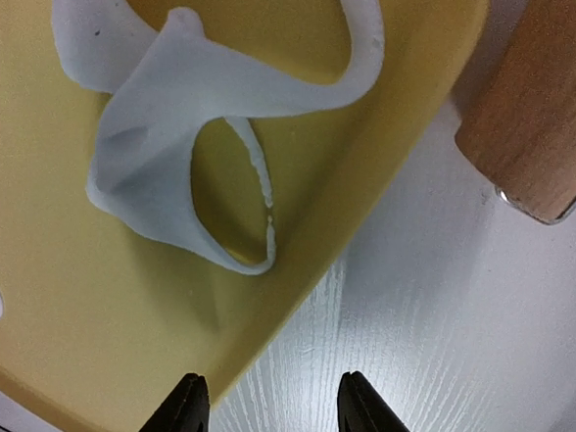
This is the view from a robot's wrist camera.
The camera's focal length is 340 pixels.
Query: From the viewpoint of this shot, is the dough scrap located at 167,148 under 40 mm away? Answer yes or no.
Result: no
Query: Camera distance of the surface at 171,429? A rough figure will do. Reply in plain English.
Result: The surface at 171,429 sits about 65 mm away.
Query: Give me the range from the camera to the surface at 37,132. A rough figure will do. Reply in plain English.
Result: Roughly 81 mm.
